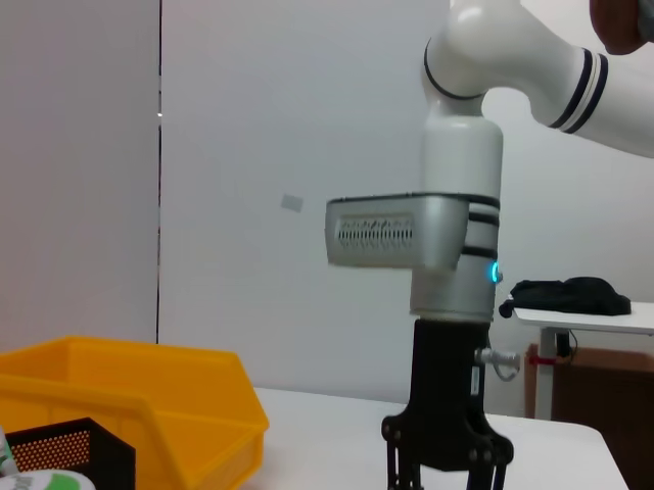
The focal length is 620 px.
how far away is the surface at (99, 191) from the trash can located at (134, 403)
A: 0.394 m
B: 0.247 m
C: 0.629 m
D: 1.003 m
A: 0.394 m

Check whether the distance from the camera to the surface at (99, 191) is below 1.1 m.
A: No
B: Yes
B: Yes

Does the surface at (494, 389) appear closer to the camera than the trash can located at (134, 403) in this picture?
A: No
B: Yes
A: No

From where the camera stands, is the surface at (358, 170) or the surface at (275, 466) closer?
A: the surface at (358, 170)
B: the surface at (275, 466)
B: the surface at (275, 466)

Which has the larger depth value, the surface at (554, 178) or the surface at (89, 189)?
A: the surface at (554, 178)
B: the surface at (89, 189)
A: the surface at (554, 178)

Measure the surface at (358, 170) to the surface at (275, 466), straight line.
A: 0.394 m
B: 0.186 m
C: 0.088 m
A: 0.394 m

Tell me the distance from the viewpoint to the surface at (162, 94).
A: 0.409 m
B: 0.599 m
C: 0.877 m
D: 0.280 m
C: 0.877 m

